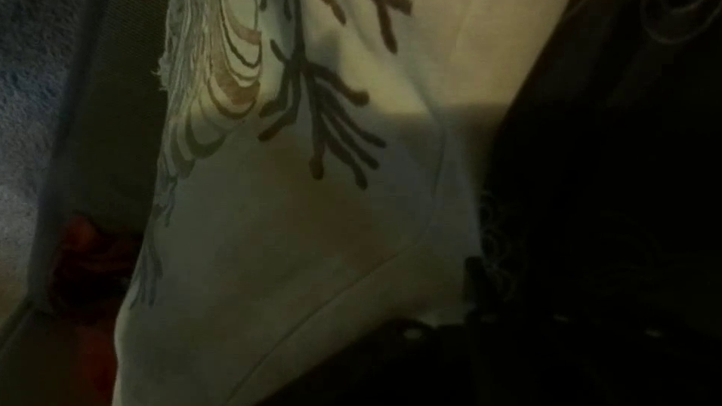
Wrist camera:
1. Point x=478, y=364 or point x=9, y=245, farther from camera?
point x=9, y=245
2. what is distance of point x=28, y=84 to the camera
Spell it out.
one hundred forty-one centimetres
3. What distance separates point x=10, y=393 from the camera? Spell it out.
one hundred thirteen centimetres
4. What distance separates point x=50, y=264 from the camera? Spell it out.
one hundred seven centimetres
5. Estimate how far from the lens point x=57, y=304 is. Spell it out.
one hundred eleven centimetres
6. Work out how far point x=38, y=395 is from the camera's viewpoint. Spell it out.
one hundred twelve centimetres
